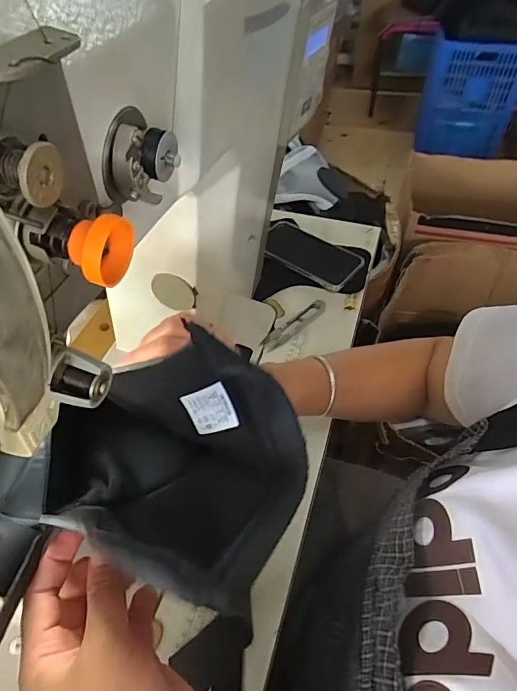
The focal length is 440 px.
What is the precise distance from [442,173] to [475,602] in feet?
4.094

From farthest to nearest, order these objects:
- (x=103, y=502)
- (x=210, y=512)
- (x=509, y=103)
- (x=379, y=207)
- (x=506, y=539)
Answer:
(x=509, y=103), (x=379, y=207), (x=210, y=512), (x=103, y=502), (x=506, y=539)

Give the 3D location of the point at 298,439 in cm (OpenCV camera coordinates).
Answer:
(2.7, 6.5, 30.5)

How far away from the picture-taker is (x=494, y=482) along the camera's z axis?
0.267 meters

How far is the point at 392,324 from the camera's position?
1.327m

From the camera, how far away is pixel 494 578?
239 millimetres

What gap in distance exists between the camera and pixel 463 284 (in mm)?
1181

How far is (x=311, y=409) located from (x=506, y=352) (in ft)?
0.599

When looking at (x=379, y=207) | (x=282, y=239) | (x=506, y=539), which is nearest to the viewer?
(x=506, y=539)

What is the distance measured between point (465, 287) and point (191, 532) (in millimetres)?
1107

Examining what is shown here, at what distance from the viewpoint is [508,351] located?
366 millimetres

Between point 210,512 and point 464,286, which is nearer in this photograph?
point 210,512

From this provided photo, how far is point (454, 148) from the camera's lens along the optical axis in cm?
235.3

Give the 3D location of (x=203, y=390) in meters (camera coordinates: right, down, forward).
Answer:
(-0.035, 0.029, 0.283)

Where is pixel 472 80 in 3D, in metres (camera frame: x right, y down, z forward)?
(0.999, -1.233, 2.099)

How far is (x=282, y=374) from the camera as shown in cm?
43.2

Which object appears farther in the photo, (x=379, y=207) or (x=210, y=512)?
(x=379, y=207)

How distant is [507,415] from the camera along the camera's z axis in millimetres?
318

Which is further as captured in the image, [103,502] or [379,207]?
[379,207]

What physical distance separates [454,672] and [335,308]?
0.469 meters

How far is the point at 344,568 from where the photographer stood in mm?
514

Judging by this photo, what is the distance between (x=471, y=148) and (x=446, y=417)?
7.788ft

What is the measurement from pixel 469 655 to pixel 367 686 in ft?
0.251
